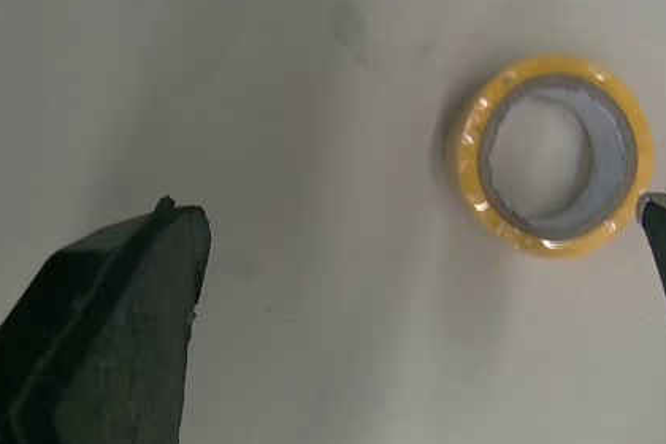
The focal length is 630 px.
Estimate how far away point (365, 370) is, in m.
0.142
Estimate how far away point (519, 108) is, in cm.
14.8
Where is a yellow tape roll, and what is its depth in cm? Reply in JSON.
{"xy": [573, 75], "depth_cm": 13.8}
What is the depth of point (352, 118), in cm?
14.6
